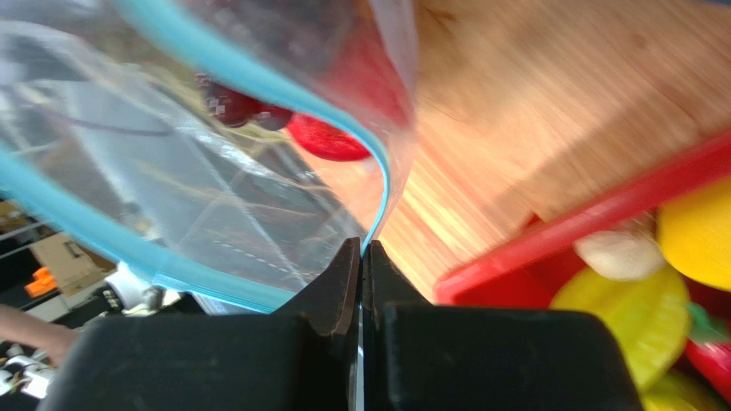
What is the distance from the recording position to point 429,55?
10.15 inches

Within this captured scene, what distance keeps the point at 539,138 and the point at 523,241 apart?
0.277ft

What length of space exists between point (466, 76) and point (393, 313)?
24.2 centimetres

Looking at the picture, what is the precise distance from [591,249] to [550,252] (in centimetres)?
2.9

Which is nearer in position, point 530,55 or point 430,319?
point 430,319

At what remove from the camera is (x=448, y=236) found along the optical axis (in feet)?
1.033

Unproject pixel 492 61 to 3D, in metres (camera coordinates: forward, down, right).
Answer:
(0.233, -0.091, 0.084)

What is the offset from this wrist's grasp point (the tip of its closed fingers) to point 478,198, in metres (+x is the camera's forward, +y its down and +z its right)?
(0.132, -0.021, 0.091)

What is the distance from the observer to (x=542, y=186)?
247 millimetres

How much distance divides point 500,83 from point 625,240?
0.118 m

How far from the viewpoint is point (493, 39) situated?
0.227 meters

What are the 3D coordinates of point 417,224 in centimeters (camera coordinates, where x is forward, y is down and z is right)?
(33.2, 1.8, 5.1)

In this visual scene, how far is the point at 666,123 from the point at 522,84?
77mm

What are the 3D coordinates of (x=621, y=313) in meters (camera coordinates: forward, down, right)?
(0.196, 0.059, 0.140)

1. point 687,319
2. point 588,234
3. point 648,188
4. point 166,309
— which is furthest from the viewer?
point 166,309

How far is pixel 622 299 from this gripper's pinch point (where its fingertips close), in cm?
15.2

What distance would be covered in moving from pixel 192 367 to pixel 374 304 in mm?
55

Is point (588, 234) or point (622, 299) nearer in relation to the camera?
point (588, 234)

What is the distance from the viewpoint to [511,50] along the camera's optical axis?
0.733 ft

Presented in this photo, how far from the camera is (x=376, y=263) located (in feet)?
0.370

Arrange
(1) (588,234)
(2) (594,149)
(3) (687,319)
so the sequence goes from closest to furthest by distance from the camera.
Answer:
(1) (588,234) → (3) (687,319) → (2) (594,149)

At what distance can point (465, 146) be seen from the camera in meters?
0.270

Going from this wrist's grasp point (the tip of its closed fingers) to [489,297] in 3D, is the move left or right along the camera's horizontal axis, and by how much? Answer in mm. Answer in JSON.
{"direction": "right", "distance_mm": 88}

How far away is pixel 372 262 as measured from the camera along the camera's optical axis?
11.4cm

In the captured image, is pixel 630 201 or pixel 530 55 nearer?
pixel 630 201

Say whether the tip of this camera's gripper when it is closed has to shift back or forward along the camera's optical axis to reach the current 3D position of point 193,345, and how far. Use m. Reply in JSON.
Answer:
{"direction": "back", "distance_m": 0.117}

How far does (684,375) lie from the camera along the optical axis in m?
0.206
